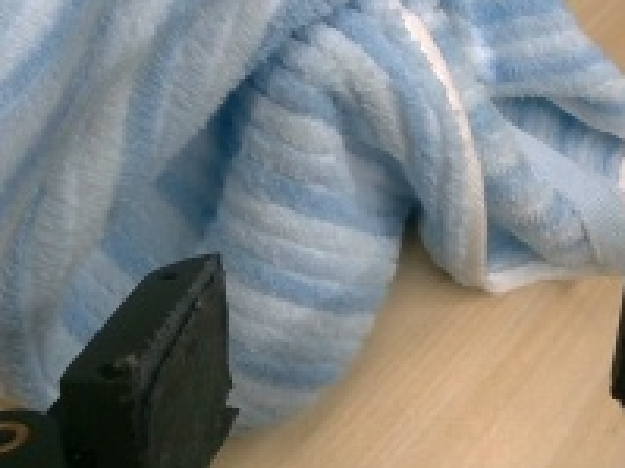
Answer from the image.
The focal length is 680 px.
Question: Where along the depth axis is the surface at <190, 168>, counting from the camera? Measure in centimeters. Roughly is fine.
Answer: 16 cm

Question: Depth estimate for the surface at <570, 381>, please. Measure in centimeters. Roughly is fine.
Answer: 20 cm

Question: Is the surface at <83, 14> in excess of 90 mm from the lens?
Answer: yes

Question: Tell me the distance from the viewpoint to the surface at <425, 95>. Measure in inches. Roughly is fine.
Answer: 5 in

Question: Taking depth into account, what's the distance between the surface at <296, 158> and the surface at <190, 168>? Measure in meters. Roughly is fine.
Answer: 0.04 m

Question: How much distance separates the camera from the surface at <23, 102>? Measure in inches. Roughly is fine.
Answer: 6 in

